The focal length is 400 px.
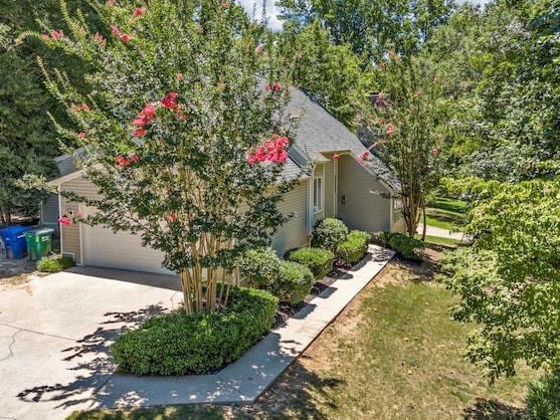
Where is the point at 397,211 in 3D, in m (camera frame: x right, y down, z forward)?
(5.21, 0.07, 18.10)

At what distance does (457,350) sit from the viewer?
837 centimetres

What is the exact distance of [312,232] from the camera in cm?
1426

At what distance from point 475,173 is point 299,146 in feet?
18.6

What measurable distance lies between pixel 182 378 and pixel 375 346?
4.01 metres

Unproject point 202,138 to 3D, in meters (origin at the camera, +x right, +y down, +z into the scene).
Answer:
(-1.34, -1.24, 6.94)

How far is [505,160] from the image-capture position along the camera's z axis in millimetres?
8881

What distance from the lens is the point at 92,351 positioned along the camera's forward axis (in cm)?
732

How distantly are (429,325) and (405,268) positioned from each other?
467 cm

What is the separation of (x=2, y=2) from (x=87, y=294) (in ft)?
40.1

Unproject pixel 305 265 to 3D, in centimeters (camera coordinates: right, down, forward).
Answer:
(68, 154, 1110)

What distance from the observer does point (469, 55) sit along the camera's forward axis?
24.2 m

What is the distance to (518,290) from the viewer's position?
528cm

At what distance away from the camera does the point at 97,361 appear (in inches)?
274

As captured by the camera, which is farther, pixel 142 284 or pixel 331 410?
pixel 142 284

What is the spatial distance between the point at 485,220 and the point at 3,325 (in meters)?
9.20

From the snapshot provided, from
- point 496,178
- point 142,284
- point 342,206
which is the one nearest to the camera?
point 496,178

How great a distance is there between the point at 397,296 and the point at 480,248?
6034 mm

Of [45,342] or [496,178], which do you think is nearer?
[45,342]

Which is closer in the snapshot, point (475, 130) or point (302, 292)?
point (302, 292)

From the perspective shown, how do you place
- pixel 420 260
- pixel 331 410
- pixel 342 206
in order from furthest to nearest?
pixel 342 206, pixel 420 260, pixel 331 410

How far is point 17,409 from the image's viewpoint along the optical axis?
5.48 m

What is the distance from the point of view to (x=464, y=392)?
6881mm
